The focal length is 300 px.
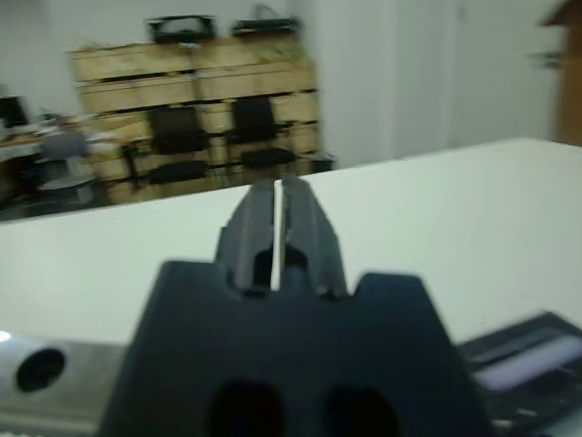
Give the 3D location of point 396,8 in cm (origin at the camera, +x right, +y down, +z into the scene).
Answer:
(80.8, -161.2, 232.5)

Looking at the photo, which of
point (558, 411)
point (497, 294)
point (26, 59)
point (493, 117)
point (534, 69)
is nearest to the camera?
point (558, 411)

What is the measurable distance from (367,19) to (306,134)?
988 mm

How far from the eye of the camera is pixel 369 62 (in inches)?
96.78

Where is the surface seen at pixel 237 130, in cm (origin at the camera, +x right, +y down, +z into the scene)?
(-40.7, -67.4, 227.1)

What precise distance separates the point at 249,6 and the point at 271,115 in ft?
3.605

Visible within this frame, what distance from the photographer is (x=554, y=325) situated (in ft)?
0.737

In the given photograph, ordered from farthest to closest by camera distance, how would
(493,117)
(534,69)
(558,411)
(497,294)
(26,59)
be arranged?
(26,59) > (493,117) > (534,69) > (497,294) > (558,411)

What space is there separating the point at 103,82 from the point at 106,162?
860 mm

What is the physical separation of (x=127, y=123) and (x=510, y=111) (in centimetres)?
310.1

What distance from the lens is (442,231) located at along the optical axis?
403 millimetres

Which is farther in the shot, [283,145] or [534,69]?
[283,145]

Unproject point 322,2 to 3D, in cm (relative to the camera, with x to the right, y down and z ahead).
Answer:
(24.0, -163.7, 226.3)

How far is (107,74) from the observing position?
2.552m

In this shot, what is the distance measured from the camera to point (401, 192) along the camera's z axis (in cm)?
54.5

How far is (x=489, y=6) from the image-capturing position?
2115mm

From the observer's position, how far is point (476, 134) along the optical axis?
97.03 inches

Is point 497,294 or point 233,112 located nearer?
point 497,294

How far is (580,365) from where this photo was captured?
19.5 cm

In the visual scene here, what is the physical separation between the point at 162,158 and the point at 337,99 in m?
1.529

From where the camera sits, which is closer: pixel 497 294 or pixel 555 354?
pixel 555 354

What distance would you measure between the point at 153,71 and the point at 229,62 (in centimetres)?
67.7

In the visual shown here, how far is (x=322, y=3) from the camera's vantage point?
226.3 cm
